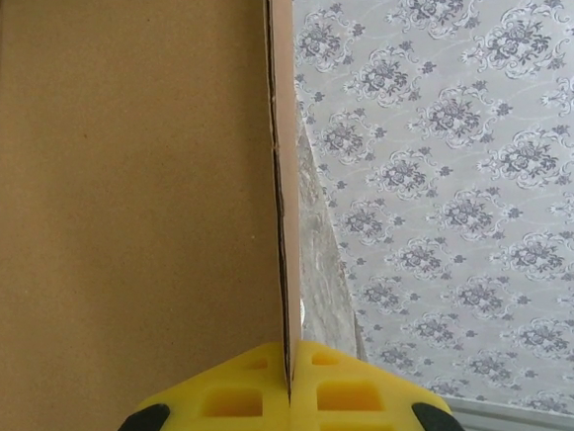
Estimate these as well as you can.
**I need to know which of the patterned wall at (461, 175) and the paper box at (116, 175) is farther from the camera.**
the patterned wall

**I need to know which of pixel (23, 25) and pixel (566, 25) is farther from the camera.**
pixel (566, 25)

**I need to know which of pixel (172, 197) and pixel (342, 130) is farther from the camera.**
pixel (342, 130)

